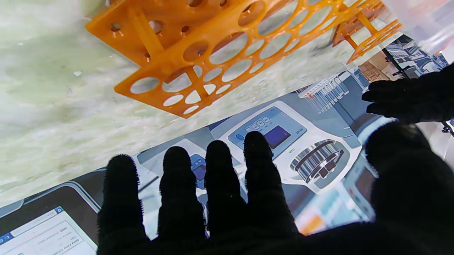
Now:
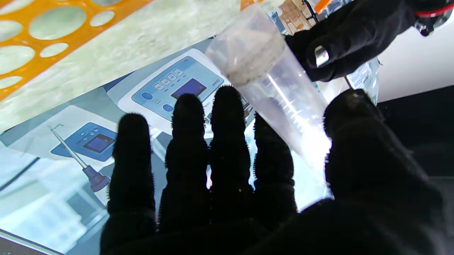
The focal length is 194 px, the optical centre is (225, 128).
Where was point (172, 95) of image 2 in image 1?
hidden
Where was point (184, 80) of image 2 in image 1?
[271, 127]
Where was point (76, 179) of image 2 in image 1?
hidden
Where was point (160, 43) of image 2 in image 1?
[268, 89]
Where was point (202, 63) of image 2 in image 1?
[286, 113]
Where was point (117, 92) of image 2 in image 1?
[217, 132]
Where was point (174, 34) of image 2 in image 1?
[281, 81]
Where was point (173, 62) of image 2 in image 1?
[262, 110]
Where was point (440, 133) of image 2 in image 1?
out of view
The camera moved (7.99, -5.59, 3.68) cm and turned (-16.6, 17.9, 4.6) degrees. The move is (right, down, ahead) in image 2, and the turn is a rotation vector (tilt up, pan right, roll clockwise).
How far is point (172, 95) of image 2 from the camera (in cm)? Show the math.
In image 1: hidden, so can't triangulate
Depth ~ 65.6 cm
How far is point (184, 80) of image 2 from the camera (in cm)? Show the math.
In image 1: (271, 127)
Lens distortion: small
With the camera's turn undone = (271, 127) rotated by (16.6, -17.9, -4.6) degrees = (207, 68)
Disparity in x = 207 - 184 = 23 px
Pixels from centre = 207 - 225 = -18 px
Depth = (focal length * move right - pixels from centre * move ahead) / disparity = (194 * 7.99 - (-18) * 3.68) / 23 = (1550.06 - (-66.24)) / 23 = 1616.3 / 23 = 70.3 cm
